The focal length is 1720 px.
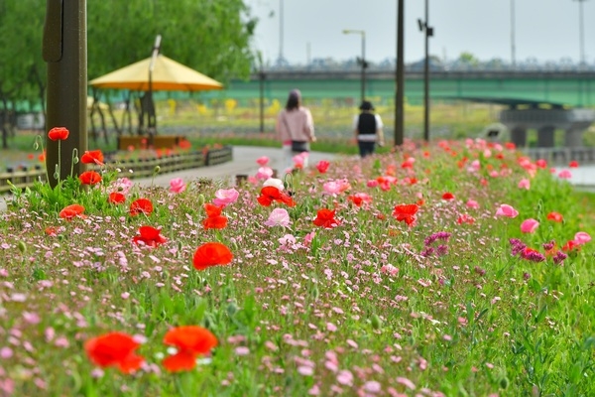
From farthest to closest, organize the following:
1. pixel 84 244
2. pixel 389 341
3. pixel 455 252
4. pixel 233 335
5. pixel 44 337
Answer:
pixel 455 252, pixel 84 244, pixel 389 341, pixel 233 335, pixel 44 337

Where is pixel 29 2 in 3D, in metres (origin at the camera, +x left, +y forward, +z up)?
(11.52, 73.65, 8.41)

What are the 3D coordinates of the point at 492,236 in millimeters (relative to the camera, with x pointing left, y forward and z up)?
(-1786, 15721, -350)

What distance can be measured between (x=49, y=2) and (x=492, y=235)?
4.62m

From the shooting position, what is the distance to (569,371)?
11365mm

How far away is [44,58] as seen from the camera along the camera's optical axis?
49.2 ft

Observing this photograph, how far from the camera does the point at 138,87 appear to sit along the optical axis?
51241 mm

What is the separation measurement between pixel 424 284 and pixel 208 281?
169 centimetres

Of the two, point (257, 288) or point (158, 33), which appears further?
point (158, 33)

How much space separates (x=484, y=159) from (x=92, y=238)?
72.3ft

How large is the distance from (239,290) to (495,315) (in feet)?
9.08

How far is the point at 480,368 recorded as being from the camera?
9231mm

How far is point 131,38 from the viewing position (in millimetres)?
67199

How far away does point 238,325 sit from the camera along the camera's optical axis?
7.04 metres

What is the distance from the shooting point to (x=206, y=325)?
6.99m

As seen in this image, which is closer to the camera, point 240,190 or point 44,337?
point 44,337

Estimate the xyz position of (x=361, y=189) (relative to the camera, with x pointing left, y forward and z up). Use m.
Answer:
(-0.65, 17.53, 0.10)

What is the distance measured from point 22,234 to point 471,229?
517 centimetres

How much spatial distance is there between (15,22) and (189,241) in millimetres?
64967

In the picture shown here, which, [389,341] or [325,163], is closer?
[389,341]

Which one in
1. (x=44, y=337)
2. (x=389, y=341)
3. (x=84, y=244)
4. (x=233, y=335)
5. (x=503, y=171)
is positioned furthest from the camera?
(x=503, y=171)

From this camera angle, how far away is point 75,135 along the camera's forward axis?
605 inches

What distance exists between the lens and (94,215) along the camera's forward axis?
11.8 m
